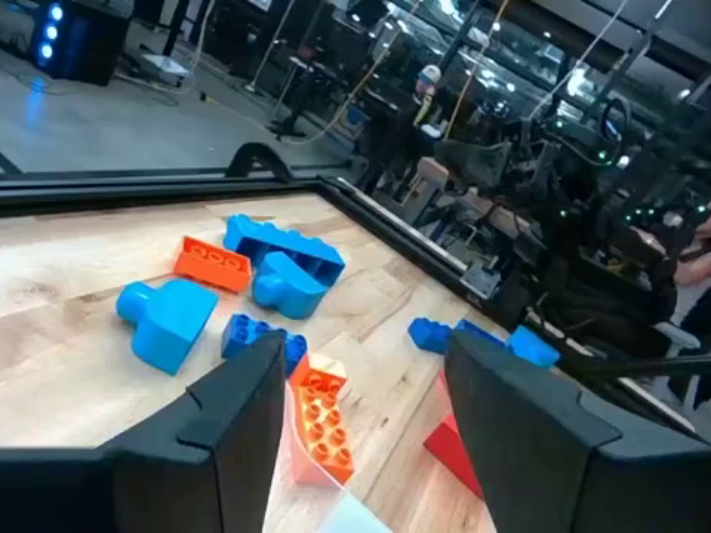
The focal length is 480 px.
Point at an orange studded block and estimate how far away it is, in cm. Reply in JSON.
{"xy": [208, 264], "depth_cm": 37.3}
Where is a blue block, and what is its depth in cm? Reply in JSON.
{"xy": [169, 310], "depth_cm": 28.7}
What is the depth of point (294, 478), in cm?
25.9
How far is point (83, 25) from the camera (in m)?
2.739
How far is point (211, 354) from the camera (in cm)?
30.6
